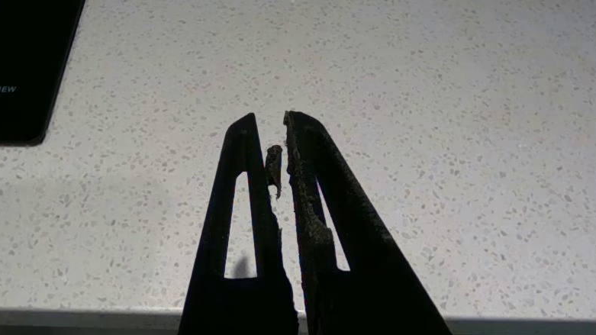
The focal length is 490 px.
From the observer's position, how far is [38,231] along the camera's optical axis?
0.865 feet

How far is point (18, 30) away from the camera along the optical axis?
1.098 ft

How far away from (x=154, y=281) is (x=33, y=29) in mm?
216

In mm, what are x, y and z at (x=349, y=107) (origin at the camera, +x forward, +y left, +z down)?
(324, -33, -39)

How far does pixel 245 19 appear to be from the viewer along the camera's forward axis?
0.358 meters

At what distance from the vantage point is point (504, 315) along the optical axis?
26.4 centimetres

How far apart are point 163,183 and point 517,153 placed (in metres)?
0.215

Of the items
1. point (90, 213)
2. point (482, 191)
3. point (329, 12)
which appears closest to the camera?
point (90, 213)

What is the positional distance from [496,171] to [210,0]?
0.234 m

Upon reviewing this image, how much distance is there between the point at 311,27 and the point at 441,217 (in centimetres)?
16.4

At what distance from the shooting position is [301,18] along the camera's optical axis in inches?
14.28

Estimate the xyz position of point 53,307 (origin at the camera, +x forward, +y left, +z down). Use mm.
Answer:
(244, 127, 73)

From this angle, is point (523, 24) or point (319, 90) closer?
point (319, 90)

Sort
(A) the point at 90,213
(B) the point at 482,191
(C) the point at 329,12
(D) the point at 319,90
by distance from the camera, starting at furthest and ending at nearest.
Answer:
(C) the point at 329,12 > (D) the point at 319,90 > (B) the point at 482,191 > (A) the point at 90,213

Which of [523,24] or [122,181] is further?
[523,24]

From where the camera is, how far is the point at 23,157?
286mm

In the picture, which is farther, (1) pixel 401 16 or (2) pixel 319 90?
(1) pixel 401 16

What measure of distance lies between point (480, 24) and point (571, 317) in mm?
209

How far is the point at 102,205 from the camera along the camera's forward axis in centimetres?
27.5

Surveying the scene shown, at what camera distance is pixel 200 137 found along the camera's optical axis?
0.303 m

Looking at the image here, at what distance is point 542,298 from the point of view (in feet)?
0.887

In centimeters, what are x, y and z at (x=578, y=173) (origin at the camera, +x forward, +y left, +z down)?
(31.1, -16.5, 0.3)

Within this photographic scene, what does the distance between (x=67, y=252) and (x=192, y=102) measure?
121 mm
